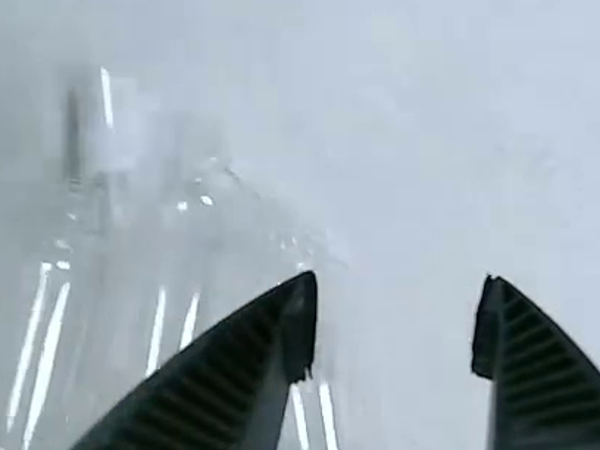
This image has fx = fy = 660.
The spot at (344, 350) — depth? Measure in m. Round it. 0.30 metres
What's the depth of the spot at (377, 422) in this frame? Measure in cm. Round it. 30 centimetres
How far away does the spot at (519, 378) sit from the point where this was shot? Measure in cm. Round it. 10 centimetres
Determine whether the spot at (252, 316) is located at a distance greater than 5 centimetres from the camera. yes
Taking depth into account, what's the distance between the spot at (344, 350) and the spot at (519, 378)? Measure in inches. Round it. 8 inches
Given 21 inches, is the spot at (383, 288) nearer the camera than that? yes
